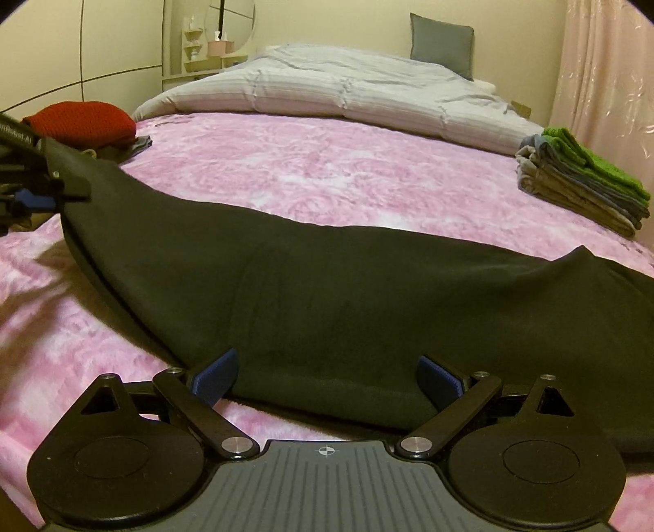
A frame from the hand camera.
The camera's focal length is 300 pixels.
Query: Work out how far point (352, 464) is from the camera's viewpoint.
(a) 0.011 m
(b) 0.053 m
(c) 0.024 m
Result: (b)
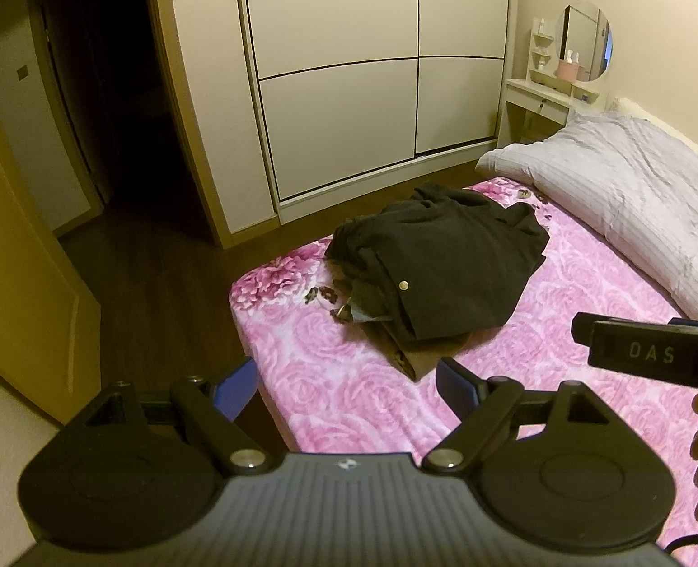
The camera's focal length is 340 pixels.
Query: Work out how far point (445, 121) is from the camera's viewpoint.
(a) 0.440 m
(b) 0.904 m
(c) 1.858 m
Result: (c)
